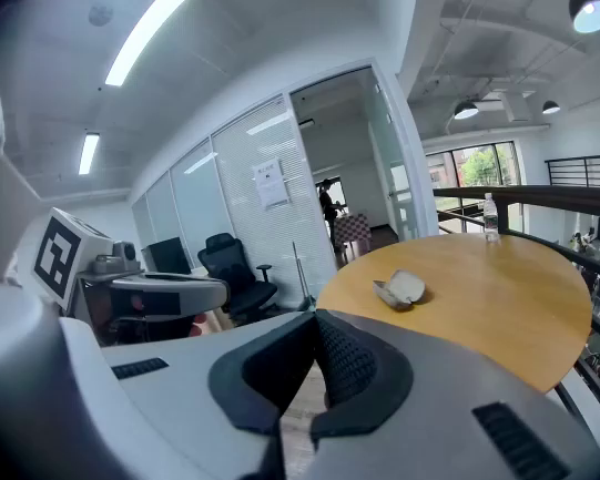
### How far does the camera sit from the surface at (273, 298)?
[A] 2.1m
[B] 1.2m
[C] 3.7m
A

### From this vantage point, how far off is the surface at (234, 226)?
[A] 1.0m
[B] 1.4m
[C] 0.7m
[D] 2.0m
D

### distance from camera to the surface at (359, 162)?
[A] 4.0m
[B] 2.2m
A

